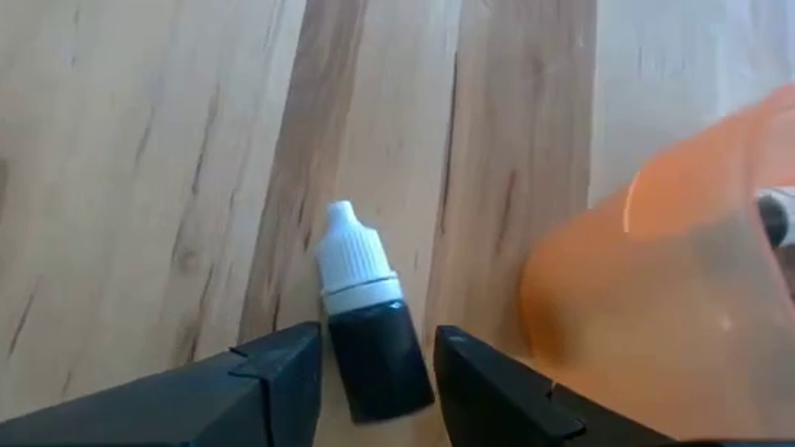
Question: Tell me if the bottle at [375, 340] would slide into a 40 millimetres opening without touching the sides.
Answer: Yes

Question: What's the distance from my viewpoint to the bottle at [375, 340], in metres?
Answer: About 0.10 metres

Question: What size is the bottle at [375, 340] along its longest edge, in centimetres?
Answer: About 5 centimetres

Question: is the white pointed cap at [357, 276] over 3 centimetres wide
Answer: No

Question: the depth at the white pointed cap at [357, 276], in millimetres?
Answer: About 100 millimetres

